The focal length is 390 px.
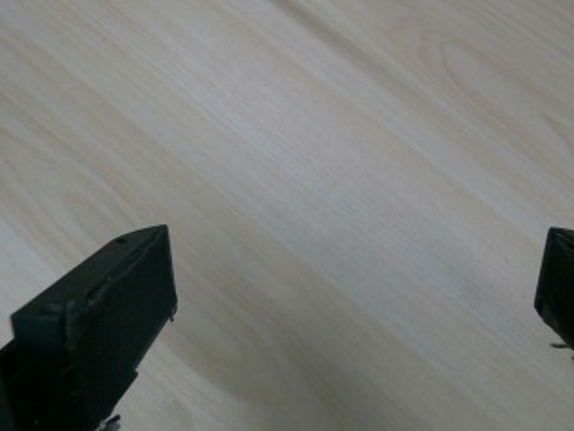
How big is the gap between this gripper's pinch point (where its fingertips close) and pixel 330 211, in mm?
69

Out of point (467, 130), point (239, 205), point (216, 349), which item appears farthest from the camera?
point (467, 130)

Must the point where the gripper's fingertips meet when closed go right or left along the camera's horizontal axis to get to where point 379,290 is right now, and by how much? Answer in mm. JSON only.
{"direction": "right", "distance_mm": 23}

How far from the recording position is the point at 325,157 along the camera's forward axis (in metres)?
0.19

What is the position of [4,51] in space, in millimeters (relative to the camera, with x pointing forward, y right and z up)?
(198, -135, 79)

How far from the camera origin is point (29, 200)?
17.5cm

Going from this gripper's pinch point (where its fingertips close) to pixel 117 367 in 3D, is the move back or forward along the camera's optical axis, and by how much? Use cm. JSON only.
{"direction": "back", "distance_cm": 4.0}

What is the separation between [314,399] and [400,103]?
0.15 m

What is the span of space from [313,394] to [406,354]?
1.66 inches

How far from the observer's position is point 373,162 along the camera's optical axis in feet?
0.62

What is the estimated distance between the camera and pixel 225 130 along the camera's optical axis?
0.19 metres

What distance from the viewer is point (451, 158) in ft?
0.63

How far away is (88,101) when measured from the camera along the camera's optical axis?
0.19 metres

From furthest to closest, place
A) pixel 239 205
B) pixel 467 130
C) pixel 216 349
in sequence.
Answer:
pixel 467 130 → pixel 239 205 → pixel 216 349

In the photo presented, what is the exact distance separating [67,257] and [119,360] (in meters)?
0.11

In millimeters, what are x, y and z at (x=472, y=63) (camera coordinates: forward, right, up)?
(215, 107, 87)

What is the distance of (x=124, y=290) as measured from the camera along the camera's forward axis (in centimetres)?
7.3

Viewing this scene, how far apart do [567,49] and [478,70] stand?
6.6 centimetres

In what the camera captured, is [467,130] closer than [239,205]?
No

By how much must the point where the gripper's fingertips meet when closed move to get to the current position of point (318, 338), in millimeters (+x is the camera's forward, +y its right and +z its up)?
(50, -5, -45)

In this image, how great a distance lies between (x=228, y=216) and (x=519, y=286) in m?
0.14

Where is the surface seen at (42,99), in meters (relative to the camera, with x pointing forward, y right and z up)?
(0.191, -0.114, 0.054)

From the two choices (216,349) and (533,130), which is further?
(533,130)

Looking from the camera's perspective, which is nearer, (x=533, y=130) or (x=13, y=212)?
(x=13, y=212)

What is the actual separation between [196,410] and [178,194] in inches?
3.50

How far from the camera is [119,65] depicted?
19.9 cm

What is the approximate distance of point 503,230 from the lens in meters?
0.18
